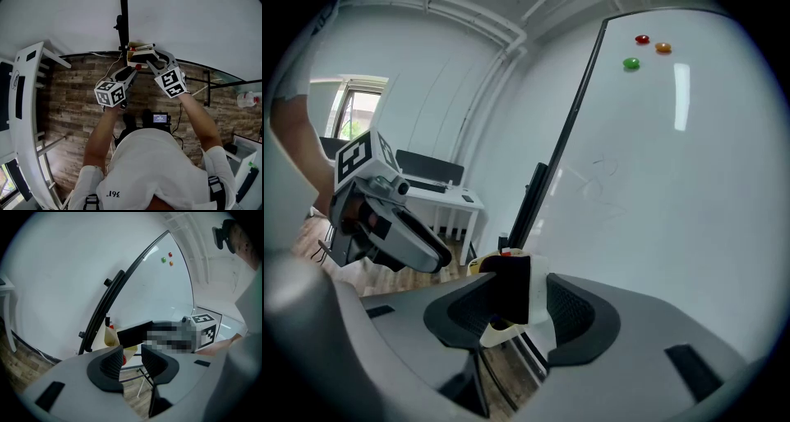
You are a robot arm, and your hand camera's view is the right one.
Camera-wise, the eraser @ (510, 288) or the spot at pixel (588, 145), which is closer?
the eraser @ (510, 288)
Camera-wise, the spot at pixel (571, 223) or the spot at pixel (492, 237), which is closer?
the spot at pixel (571, 223)
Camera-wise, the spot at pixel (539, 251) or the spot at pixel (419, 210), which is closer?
the spot at pixel (539, 251)
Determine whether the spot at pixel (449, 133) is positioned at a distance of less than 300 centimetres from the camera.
yes
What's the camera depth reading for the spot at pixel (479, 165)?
149.1 centimetres
